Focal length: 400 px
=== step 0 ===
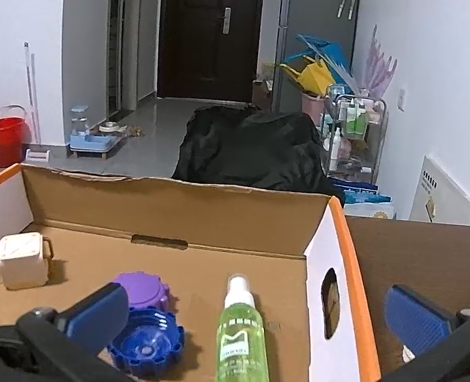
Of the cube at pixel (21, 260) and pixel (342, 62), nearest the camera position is the cube at pixel (21, 260).
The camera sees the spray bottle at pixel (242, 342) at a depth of 23.3 cm.
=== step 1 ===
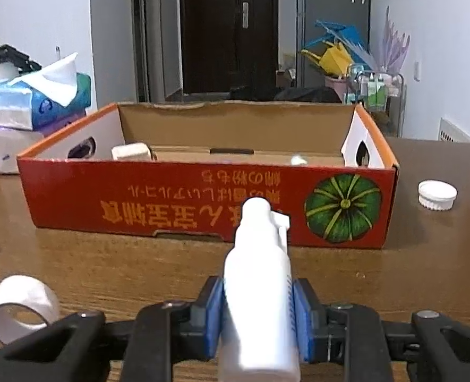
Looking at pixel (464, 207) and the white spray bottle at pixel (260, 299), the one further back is pixel (464, 207).
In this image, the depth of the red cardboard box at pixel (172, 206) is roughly 31.5 cm.
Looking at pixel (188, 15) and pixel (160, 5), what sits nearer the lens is pixel (160, 5).
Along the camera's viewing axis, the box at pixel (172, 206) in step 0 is 37.6 cm out.
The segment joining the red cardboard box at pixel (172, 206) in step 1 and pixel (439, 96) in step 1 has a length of 145.9 cm.
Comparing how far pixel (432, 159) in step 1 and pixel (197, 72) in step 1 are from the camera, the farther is pixel (197, 72) in step 1.
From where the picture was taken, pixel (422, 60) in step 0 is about 137.9 cm away.
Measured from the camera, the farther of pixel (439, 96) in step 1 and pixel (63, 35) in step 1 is pixel (63, 35) in step 1.
